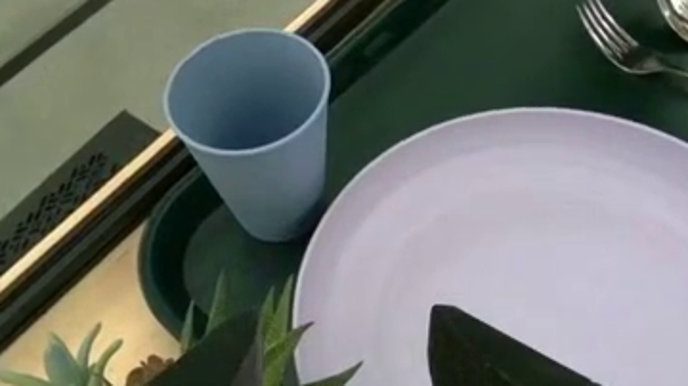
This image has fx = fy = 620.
(1) How far from the tips of my gripper is the fork?
Solution: 39.9 centimetres
(2) Which direction, left or right, aligns the end effector with the spoon?
Solution: Right
(3) Find the distance between the spoon and the camera.
Solution: 42.6 centimetres
(4) Along the tool's up/down axis, how far is the spoon from the gripper's pointing line?
Solution: Up by 5.2 centimetres
